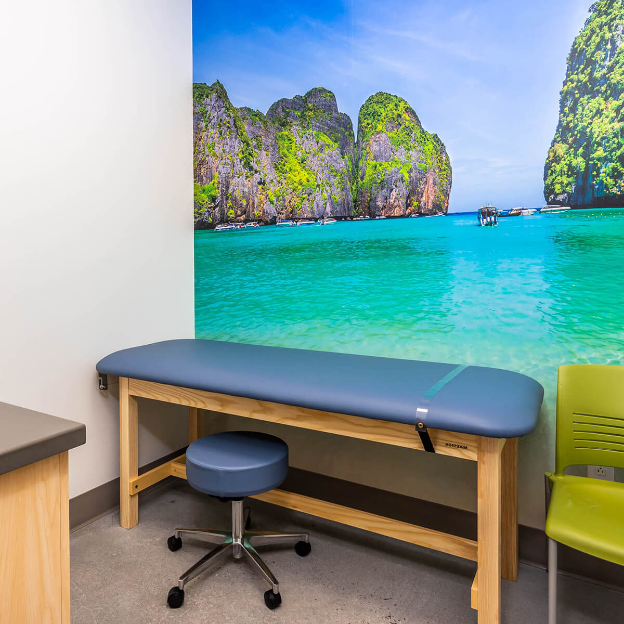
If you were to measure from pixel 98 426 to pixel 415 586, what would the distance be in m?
1.65

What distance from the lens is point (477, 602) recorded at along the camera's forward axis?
148 cm

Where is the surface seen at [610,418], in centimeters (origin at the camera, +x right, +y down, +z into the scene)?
(108, 38, 170)

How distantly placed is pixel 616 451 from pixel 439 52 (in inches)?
72.0

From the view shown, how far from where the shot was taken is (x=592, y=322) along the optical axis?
1.90 meters

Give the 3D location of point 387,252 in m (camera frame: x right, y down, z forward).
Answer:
(0.38, -0.30, 2.38)

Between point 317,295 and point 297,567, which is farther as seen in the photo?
point 317,295

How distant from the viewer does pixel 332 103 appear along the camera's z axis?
96.9 inches

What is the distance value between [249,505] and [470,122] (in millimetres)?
2199

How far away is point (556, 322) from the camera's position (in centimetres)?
196

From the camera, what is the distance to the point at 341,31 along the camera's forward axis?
2.38 meters

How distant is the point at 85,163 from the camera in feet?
7.25

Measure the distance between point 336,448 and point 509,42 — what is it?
2045 mm

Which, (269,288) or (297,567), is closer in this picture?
(297,567)

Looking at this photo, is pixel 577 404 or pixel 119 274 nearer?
pixel 577 404

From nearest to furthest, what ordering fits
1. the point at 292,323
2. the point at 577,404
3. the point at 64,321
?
the point at 577,404, the point at 64,321, the point at 292,323

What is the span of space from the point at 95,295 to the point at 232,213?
3.09 feet

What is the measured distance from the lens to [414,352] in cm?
224

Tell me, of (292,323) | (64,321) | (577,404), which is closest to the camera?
(577,404)

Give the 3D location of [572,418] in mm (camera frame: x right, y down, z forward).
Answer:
(962, 394, 1733)

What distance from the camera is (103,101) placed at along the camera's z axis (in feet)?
7.47

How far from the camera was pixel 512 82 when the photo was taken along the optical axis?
2.00 m

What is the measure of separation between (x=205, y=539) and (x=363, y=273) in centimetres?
147
